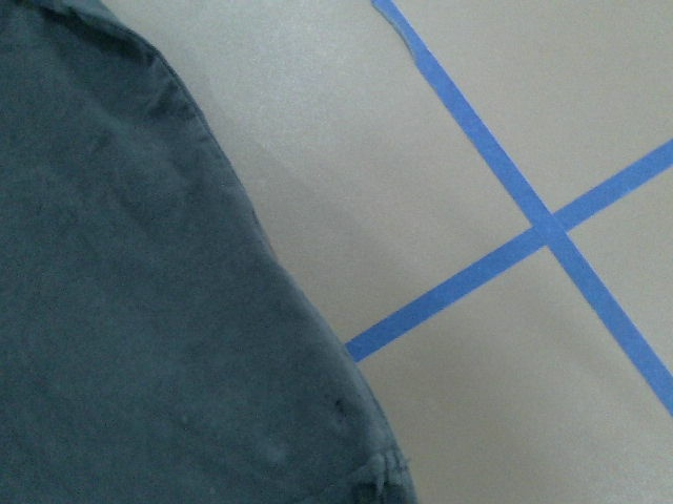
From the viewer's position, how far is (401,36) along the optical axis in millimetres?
243

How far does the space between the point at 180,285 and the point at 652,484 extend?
21.2cm

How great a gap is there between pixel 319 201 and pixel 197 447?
4.68 inches

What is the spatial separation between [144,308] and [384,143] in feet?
0.439

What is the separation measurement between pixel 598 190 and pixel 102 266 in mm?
228

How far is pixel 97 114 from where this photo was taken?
0.808 ft

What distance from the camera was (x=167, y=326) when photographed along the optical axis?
214 millimetres

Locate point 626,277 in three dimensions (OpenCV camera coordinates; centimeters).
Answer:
(12.4, 1.2, 20.9)

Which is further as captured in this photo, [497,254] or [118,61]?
[118,61]

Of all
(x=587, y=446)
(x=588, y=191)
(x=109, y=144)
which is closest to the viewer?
(x=587, y=446)

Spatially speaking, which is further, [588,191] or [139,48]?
[139,48]

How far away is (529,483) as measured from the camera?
7.69 inches

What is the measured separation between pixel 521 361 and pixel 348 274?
0.082 metres

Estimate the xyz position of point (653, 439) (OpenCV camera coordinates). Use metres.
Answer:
(0.127, 0.076, 0.195)

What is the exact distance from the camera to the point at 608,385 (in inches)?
7.89

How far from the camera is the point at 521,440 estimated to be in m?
0.199

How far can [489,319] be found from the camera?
21.0 cm

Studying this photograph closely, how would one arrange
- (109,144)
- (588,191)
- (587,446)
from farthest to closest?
(109,144) > (588,191) > (587,446)

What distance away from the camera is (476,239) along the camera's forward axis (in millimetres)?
218

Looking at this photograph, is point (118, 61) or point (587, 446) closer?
point (587, 446)

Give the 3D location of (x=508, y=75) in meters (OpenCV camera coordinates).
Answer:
(0.082, -0.084, 0.233)

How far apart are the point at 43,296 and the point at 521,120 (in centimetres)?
23.6

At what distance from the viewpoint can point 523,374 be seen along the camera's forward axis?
0.204 m
